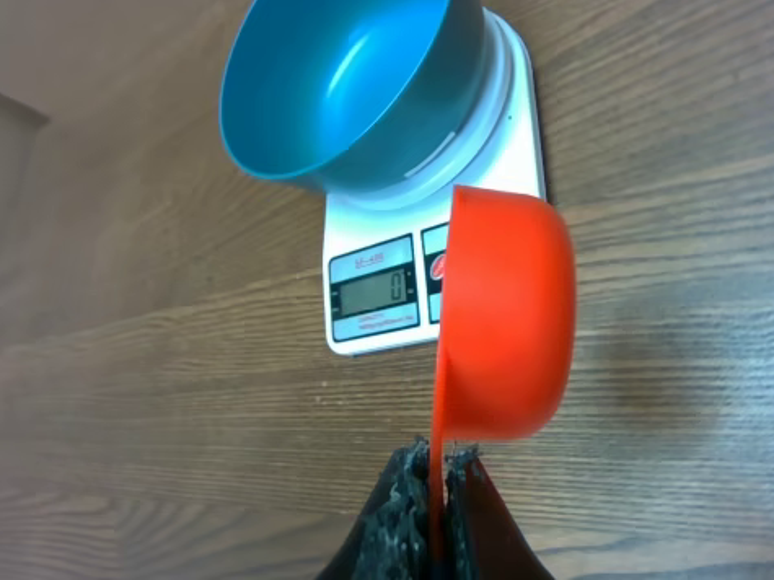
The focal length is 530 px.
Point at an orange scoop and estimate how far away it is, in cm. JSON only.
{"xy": [509, 289], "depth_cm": 10.7}
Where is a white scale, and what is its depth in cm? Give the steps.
Pixel: (385, 228)
Edge pixels: (327, 337), (532, 73)
Span in the image = sqrt((532 - 327)**2 + (337 - 73)**2) = 334 px
Real span ~ 20.0 cm
Distance from the camera = focal length * real span / span in the image = 530 * 20.0 / 334 = 31.7 cm
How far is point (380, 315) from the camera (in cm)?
31.5
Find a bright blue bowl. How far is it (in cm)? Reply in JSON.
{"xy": [352, 74], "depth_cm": 35.1}
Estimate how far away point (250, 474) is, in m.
0.362
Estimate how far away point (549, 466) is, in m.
0.254
